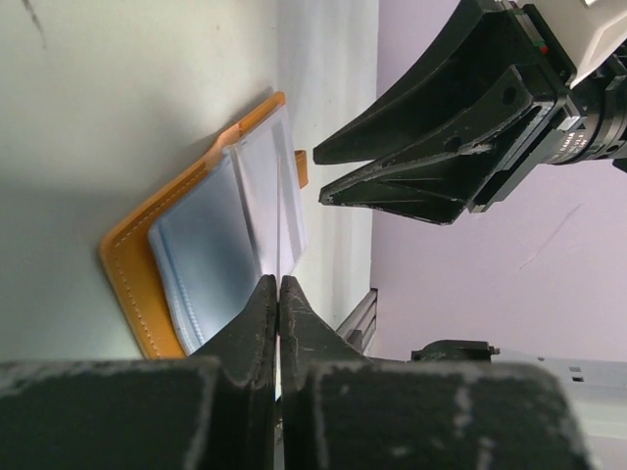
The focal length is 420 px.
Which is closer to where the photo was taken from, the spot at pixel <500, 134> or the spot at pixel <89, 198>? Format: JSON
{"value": "spot at pixel <89, 198>"}
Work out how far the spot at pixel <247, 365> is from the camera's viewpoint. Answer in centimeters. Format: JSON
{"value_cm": 7.4}
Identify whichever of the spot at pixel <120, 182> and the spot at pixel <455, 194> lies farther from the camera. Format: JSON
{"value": "spot at pixel <455, 194>"}
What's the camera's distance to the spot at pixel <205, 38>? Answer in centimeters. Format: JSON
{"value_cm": 16.9}
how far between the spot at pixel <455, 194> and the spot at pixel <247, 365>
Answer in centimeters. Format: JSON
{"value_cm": 20.6}
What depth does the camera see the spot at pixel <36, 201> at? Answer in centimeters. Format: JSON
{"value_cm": 9.6}
